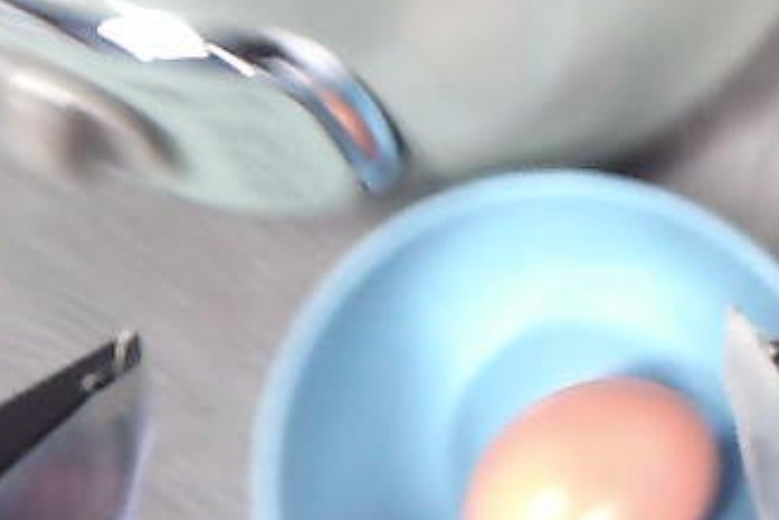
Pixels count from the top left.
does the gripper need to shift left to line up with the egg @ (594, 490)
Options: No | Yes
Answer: No
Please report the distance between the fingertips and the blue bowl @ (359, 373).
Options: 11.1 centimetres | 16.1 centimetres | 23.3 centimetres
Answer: 11.1 centimetres
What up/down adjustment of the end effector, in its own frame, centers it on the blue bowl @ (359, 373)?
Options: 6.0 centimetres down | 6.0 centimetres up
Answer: 6.0 centimetres down
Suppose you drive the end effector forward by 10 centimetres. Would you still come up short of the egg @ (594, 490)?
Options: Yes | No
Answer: No
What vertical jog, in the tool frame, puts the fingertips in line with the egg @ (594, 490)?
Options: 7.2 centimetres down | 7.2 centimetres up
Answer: 7.2 centimetres down
